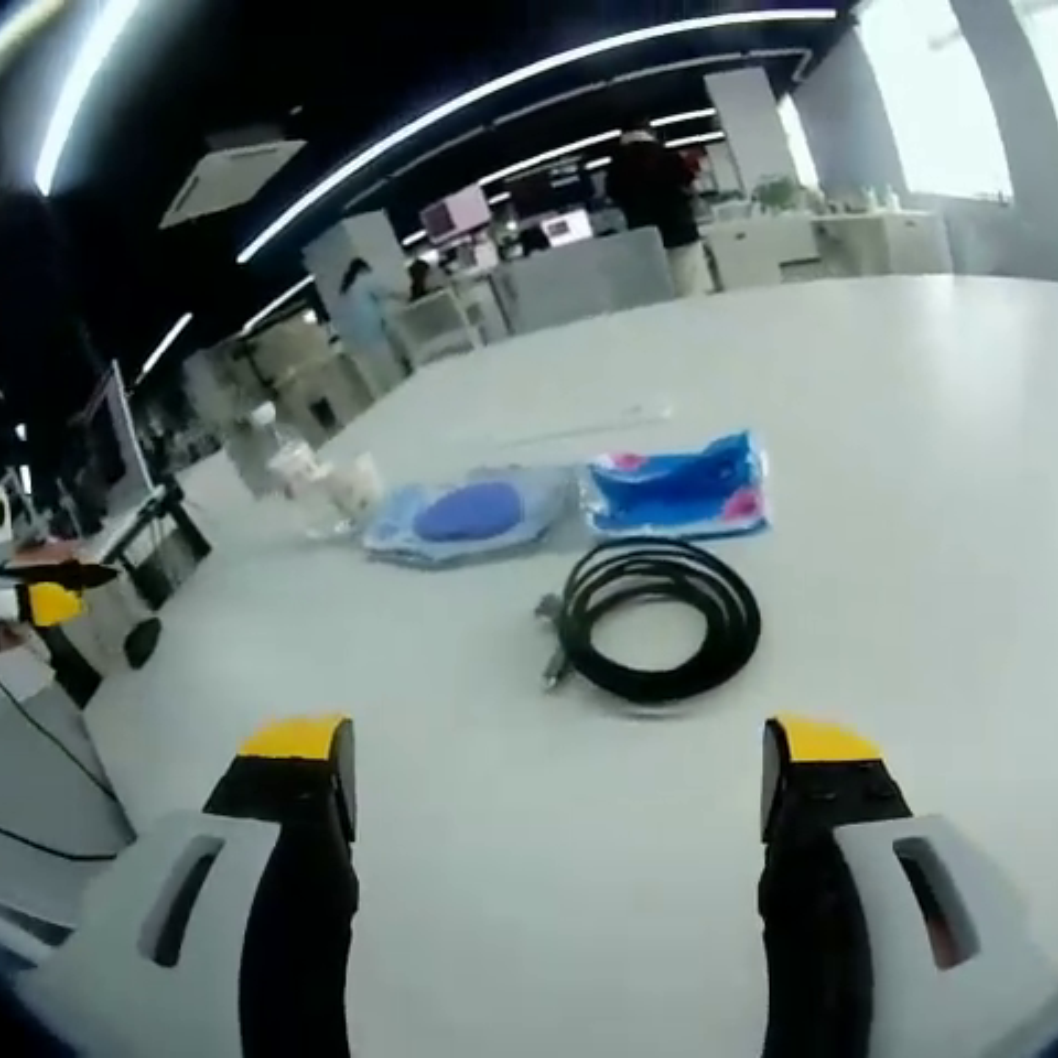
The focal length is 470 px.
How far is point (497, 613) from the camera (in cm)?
31.5
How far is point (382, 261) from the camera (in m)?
4.645
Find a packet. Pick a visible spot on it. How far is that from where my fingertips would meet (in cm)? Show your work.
Where the fingertips would meet: pixel (589, 704), depth ≈ 12.8 cm
Packet: pixel (677, 486), depth ≈ 33.7 cm
Forward = object depth - fingertip depth = 33.7 - 12.8 = 20.9 cm
Right of the fingertips ≈ 8.3 cm
Down from the fingertips ≈ -7.6 cm
Distance = sqrt(forward^2 + right^2 + down^2) = sqrt(20.9^2 + 8.3^2 + (-7.6)^2) = 23.7 cm
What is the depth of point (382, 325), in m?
3.296
